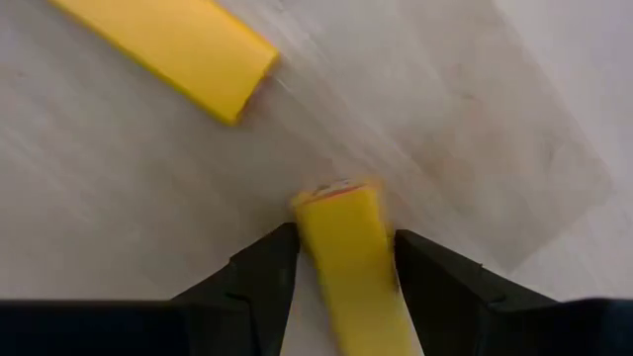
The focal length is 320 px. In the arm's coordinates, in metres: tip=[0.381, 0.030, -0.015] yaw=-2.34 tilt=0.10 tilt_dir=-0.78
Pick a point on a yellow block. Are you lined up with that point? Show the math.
Yellow block: at (181, 35)
Spot straight below the gripper: (349, 234)
Gap right in the image ≈ -0.044 m
Gap up in the image ≈ 0.059 m
Image right, in the arm's axes = (cos(yaw), sin(yaw)) = (cos(-2.34), sin(-2.34)) = (-0.696, -0.718)
Image up, in the arm's axes = (-sin(yaw), cos(yaw)) = (0.718, -0.696)
Move = gap right · image right + gap up · image up = -0.044 · (-0.696, -0.718) + 0.059 · (0.718, -0.696) = (0.073, -0.009) m
New position = tip + move = (0.381, 0.030) + (0.073, -0.009) = (0.454, 0.021) m
Distance to move = √(0.073² + (-0.009)²) = 0.074 m
Lined up (within 0.02 m)? 0.074 ≥ 0.02, so no
